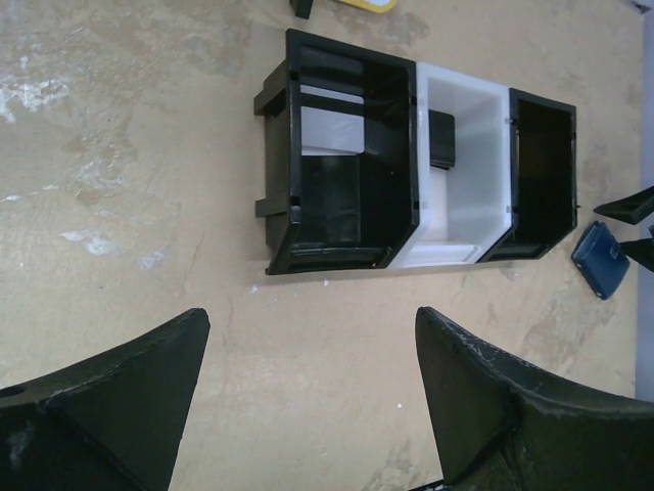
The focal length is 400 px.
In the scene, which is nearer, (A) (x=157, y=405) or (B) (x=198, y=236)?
(A) (x=157, y=405)

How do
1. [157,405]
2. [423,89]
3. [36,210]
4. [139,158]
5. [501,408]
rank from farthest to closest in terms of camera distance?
[423,89]
[139,158]
[36,210]
[157,405]
[501,408]

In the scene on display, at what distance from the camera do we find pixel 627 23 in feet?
2.189

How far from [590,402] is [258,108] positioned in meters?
0.326

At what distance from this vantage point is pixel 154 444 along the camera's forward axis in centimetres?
10.1

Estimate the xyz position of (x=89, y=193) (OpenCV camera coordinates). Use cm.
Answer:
(-17.7, -4.0, 28.7)

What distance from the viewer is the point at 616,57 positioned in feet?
2.133

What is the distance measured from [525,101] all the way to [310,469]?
43.1 cm

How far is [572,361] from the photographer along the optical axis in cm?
59.1

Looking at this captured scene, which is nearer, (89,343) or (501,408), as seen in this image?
(501,408)

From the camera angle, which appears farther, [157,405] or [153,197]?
[153,197]

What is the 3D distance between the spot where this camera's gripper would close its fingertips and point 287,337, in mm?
226

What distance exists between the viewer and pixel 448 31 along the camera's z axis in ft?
1.514

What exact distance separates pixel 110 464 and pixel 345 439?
0.353m

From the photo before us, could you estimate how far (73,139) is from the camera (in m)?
0.282

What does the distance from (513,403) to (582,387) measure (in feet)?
0.056

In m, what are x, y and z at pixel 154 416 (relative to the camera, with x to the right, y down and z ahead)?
(-0.045, 0.043, 0.101)

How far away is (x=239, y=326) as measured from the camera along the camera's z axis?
1.124 feet

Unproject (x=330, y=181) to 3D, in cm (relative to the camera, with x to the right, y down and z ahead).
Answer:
(-0.1, -6.5, 38.2)

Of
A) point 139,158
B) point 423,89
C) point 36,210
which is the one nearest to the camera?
point 36,210

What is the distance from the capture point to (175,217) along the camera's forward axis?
0.316 meters

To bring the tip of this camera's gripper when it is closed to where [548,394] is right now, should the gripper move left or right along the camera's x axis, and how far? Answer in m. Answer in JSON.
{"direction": "right", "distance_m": 0.046}

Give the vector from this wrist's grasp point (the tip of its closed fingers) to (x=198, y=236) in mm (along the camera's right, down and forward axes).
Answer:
(-101, -35, 177)

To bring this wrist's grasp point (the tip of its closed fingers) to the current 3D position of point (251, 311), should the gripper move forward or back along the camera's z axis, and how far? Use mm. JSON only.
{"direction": "forward", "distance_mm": 200}

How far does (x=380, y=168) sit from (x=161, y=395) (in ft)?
0.997

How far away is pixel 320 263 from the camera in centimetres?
34.1

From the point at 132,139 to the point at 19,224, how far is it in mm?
96
